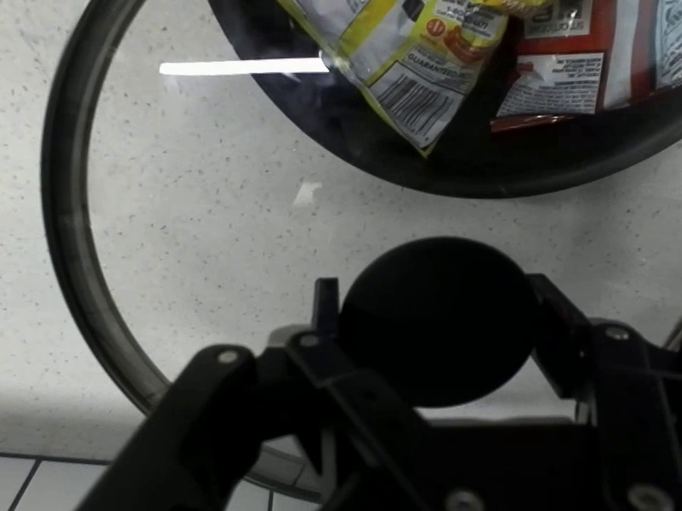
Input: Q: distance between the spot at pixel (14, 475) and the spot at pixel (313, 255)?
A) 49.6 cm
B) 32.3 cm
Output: B
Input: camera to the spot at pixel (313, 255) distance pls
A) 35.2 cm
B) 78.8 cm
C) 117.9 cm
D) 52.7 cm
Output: A
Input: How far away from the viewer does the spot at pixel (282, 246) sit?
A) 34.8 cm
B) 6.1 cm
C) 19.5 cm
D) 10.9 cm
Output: A
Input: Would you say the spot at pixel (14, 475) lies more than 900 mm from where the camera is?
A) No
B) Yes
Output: A
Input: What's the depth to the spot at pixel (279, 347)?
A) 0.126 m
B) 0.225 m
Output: A
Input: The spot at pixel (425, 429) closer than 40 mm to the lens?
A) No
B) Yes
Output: A
